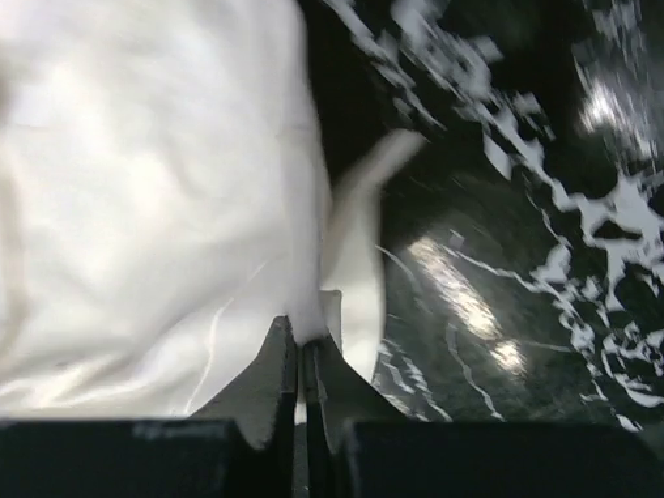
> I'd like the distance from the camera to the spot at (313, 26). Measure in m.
0.219 meters
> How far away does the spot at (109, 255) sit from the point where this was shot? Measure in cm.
28.5 centimeters
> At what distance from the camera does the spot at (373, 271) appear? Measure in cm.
25.3 centimeters
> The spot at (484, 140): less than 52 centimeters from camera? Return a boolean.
true
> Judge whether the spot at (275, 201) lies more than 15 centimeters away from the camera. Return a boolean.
true
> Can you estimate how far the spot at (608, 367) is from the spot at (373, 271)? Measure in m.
0.113 meters
